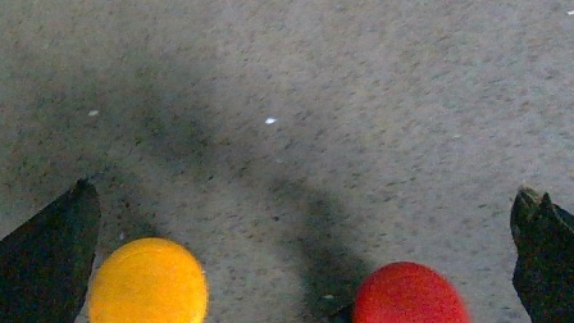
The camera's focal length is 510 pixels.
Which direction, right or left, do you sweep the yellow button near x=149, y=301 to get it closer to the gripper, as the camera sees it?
right
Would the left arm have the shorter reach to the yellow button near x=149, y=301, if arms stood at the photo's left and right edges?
yes
